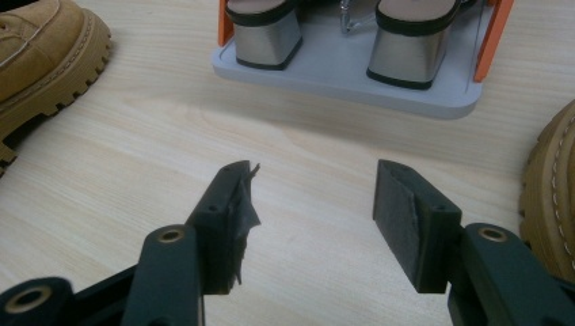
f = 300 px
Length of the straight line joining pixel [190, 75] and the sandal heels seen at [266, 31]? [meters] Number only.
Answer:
0.103
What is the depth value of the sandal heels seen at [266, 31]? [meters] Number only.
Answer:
0.239
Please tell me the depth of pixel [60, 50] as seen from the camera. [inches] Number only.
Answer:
11.4
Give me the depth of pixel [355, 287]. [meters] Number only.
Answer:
0.163
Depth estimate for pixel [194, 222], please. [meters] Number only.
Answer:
0.071
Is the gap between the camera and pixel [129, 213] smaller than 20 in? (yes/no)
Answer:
Yes
